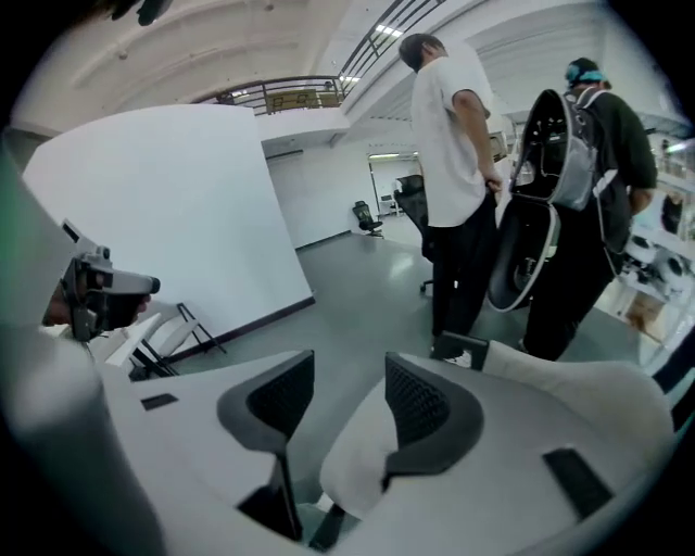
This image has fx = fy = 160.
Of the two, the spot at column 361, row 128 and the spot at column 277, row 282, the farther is the spot at column 361, row 128.
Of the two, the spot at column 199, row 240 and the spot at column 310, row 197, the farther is the spot at column 310, row 197.
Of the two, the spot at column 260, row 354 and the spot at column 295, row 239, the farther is the spot at column 295, row 239.
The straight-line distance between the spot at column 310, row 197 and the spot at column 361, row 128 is 2.04 metres.
